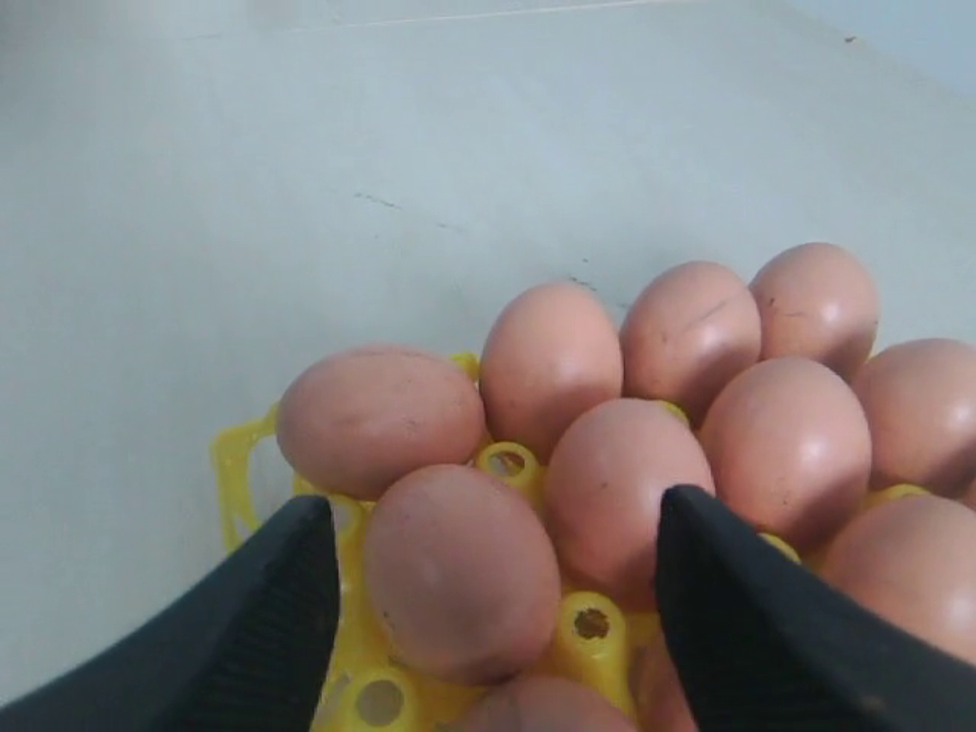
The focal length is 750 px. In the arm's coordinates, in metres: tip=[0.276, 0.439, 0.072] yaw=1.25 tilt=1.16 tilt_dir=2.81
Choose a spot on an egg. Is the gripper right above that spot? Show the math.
Egg: pixel (458, 572)
Spot straight below the gripper: (483, 666)
Gap right in the picture ≈ -0.005 m
Gap up in the picture ≈ 0.016 m
Picture right, in the arm's axes = (cos(yaw), sin(yaw)) = (cos(1.25), sin(1.25)) = (0.315, 0.949)
Picture up, in the arm's axes = (-sin(yaw), cos(yaw)) = (-0.949, 0.315)
Move = gap right × picture right + gap up × picture up = -0.005 × (0.315, 0.949) + 0.016 × (-0.949, 0.315) = (-0.017, 0.000) m
Target = tip + move = (0.276, 0.439) + (-0.017, 0.000) = (0.259, 0.439) m
Length of the move = √((-0.017)² + 0.000²) = 0.017 m
Lined up (within 0.02 m)? 0.017 < 0.02, so yes
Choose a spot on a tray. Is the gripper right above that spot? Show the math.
Tray: pixel (246, 458)
Spot straight below the gripper: (483, 666)
Gap right in the picture ≈ -0.067 m
Gap up in the picture ≈ 0.069 m
Picture right, in the arm's axes = (cos(yaw), sin(yaw)) = (cos(1.25), sin(1.25)) = (0.315, 0.949)
Picture up, in the arm's axes = (-sin(yaw), cos(yaw)) = (-0.949, 0.315)
Move = gap right × picture right + gap up × picture up = -0.067 × (0.315, 0.949) + 0.069 × (-0.949, 0.315) = (-0.087, -0.042) m
Target = tip + move = (0.276, 0.439) + (-0.087, -0.042) = (0.189, 0.397) m
Length of the move = √((-0.087)² + (-0.042)²) = 0.097 m
Lined up (within 0.02 m)? 0.097 ≥ 0.02, so no
